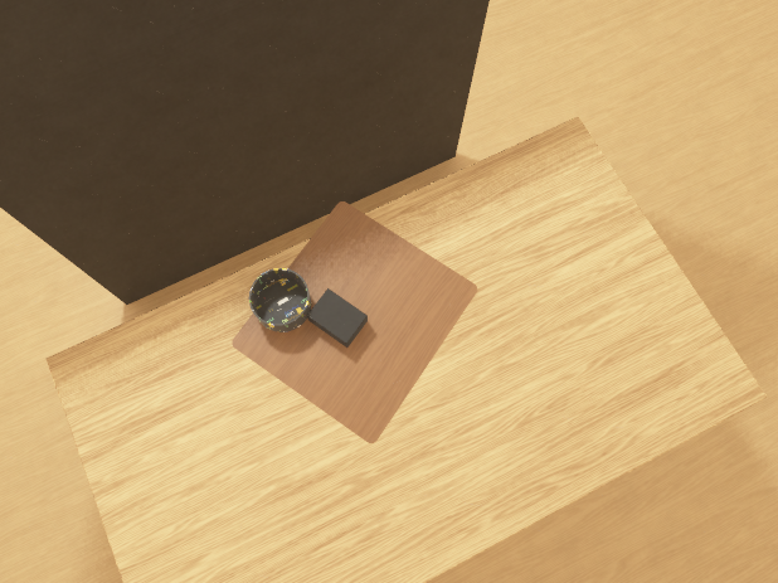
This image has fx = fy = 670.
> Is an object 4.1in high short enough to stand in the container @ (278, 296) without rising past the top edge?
No
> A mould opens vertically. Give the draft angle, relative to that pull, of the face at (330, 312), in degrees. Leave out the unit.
90
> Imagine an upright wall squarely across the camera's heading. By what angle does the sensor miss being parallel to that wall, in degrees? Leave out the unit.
73
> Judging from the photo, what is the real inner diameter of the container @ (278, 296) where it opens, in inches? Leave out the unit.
3.7
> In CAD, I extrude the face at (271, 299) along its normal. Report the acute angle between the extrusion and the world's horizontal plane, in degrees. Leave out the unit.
90
